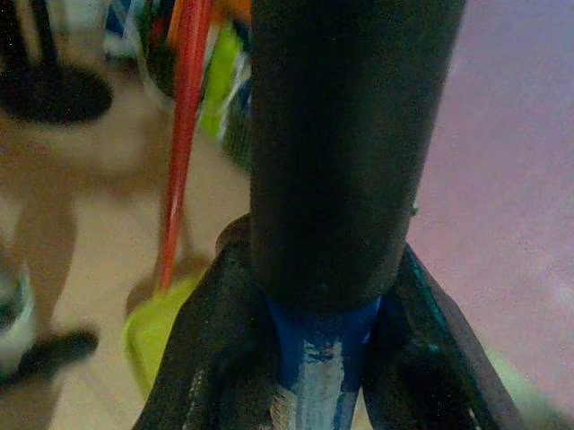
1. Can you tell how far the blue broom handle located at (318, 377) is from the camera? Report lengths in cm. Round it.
Approximately 7 cm
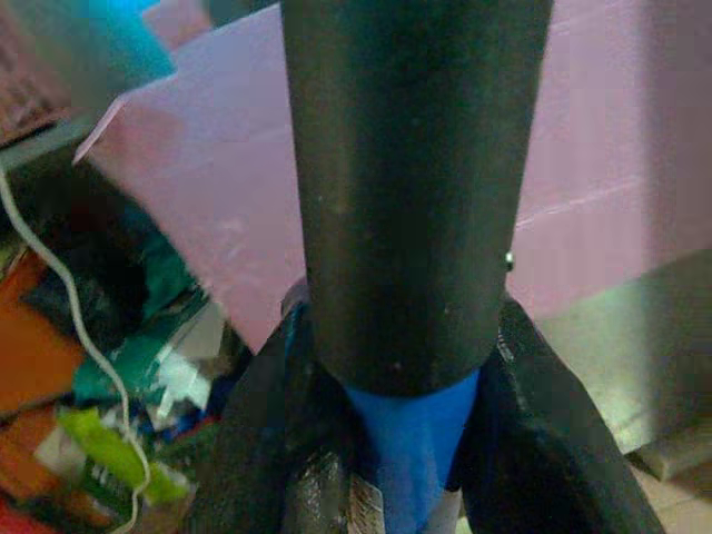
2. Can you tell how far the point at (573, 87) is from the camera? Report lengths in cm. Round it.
Approximately 36 cm
